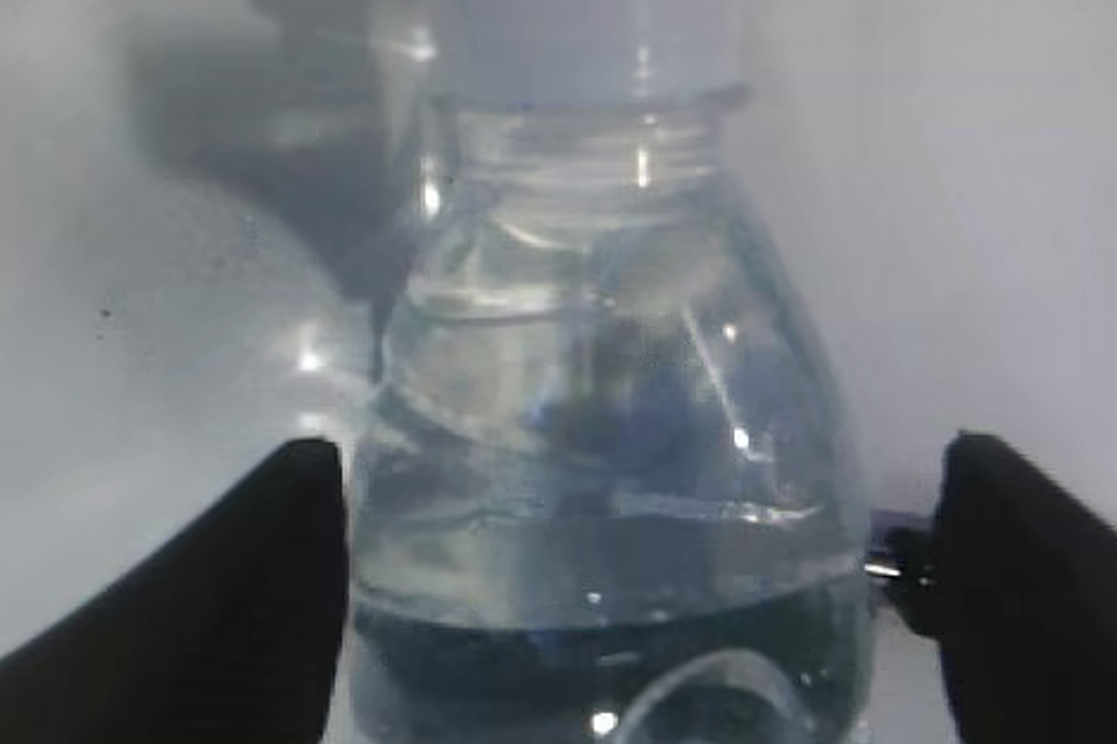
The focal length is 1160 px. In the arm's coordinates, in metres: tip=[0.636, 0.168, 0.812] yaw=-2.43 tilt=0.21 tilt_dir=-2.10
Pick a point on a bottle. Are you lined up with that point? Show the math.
Bottle: pixel (611, 514)
Where the gripper would land: (593, 392)
Offset right in the picture ≈ 0.001 m
Offset up in the picture ≈ -0.014 m
Picture right, in the arm's axes = (cos(yaw), sin(yaw)) = (cos(-2.43), sin(-2.43)) = (-0.757, -0.653)
Picture up, in the arm's axes = (-sin(yaw), cos(yaw)) = (0.653, -0.757)
Move = offset right × picture right + offset up × picture up = 0.001 × (-0.757, -0.653) + (-0.014) × (0.653, -0.757) = (-0.010, 0.010) m
New position = tip + move = (0.636, 0.168) + (-0.010, 0.010) = (0.626, 0.178) m
Length of the move = √((-0.010)² + 0.010²) = 0.014 m
Lined up (within 0.02 m)? 0.014 < 0.02, so yes
